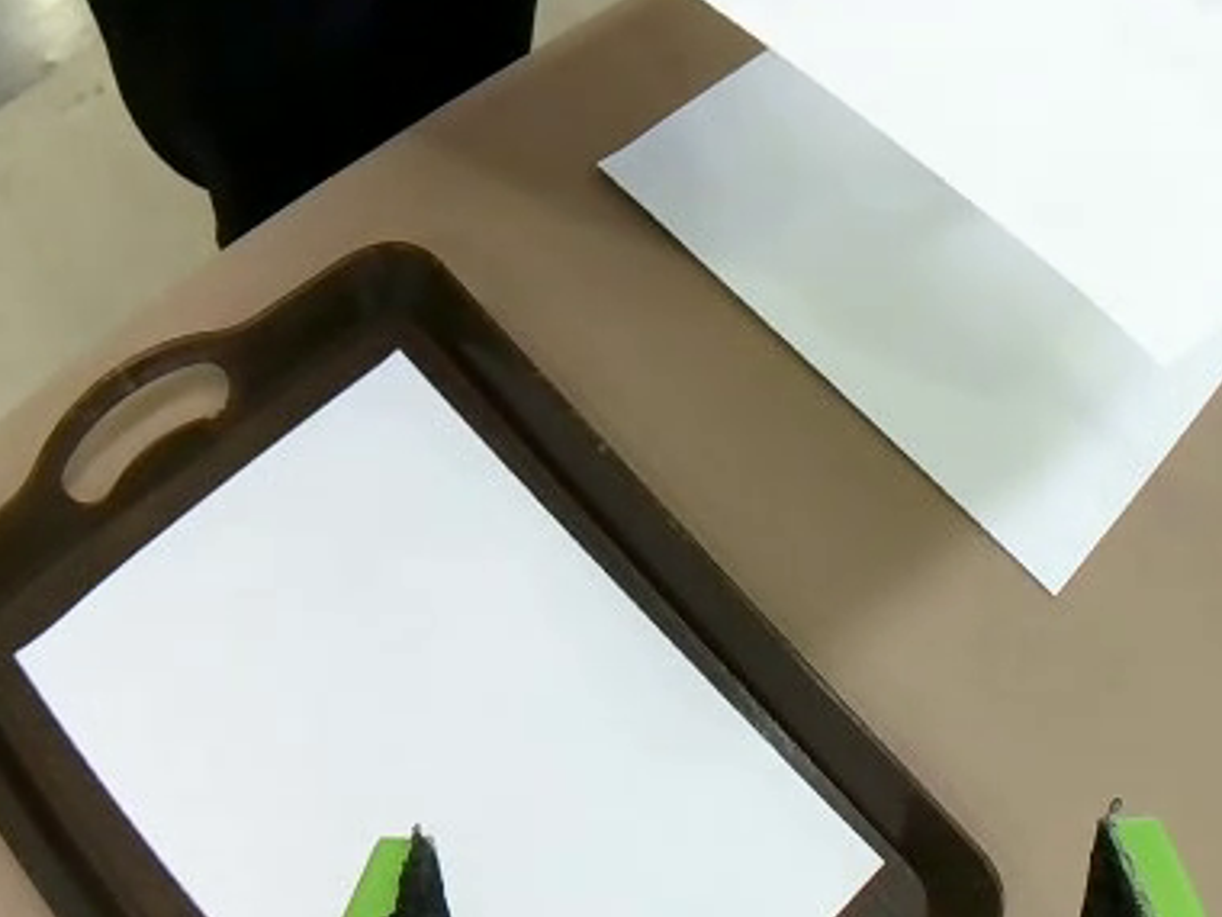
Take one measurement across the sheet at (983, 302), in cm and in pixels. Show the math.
Real size ≈ 29.2 cm
Opposite edges: (738, 72), (1156, 464)
Apparent size = sqrt((1156 - 738)^2 + (464 - 72)^2) = 573 px
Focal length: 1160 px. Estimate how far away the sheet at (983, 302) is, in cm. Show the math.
Depth = focal length * real size / apparent size = 1160 * 29.2 / 573 = 59.1 cm
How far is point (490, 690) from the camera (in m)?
0.445
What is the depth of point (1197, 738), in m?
0.501
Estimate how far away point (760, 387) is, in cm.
51.9
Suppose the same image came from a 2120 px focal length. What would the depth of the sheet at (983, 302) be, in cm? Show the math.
Depth = focal length * real size / apparent size = 2120 * 29.2 / 573 = 108.0 cm
